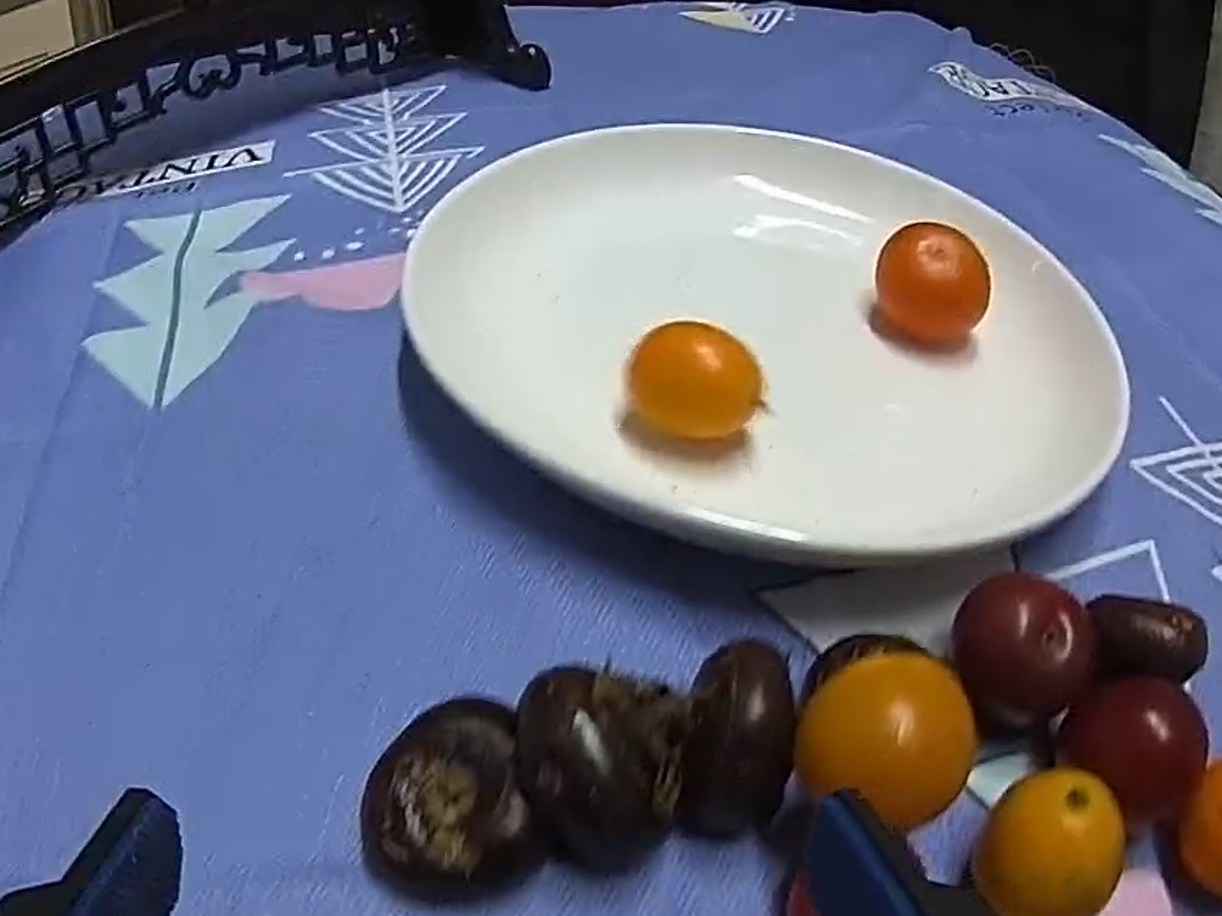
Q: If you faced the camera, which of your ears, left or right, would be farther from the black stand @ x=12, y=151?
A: left
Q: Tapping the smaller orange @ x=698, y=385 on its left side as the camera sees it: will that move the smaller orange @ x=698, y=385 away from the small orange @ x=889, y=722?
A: no
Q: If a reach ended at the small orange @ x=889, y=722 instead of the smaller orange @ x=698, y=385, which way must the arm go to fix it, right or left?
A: left
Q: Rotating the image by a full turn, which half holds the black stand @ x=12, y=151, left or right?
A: left
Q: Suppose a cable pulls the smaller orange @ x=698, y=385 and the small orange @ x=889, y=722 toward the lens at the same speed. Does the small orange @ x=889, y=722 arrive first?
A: yes
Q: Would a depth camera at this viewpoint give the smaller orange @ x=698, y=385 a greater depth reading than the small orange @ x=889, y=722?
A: yes
